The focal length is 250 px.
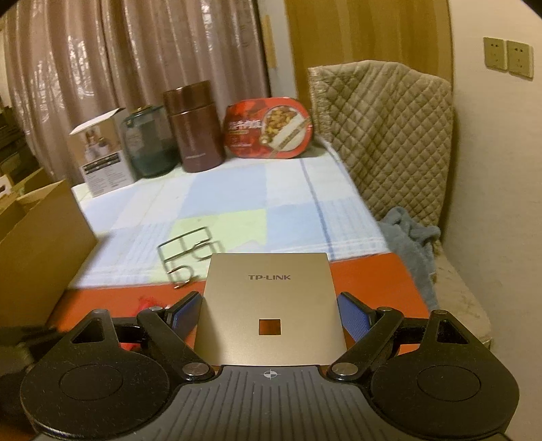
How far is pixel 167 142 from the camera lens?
0.55m

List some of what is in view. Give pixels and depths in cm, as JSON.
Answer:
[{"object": "gold TP-LINK panel", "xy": [270, 305], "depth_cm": 13.2}, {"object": "pale checked cloth", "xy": [236, 200], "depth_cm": 41.5}]

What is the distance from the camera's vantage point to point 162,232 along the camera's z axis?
0.37 meters

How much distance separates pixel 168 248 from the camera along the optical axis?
13.16 inches

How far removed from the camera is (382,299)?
8.71 inches

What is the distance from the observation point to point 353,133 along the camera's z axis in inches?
22.31

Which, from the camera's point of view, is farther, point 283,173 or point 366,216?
point 283,173

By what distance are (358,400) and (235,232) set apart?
30.9cm

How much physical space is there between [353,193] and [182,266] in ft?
0.89

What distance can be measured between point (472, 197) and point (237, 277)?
775mm

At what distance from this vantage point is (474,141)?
1.746 ft

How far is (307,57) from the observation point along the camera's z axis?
52.2cm

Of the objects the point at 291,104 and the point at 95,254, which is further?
the point at 291,104

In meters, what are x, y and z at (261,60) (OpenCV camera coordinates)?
(-0.047, -0.863, 1.180)

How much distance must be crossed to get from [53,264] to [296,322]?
14.15 inches

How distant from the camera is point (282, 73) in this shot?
746mm

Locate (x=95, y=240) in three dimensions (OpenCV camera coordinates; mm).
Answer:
(-309, 31, 371)

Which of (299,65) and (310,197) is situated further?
(299,65)
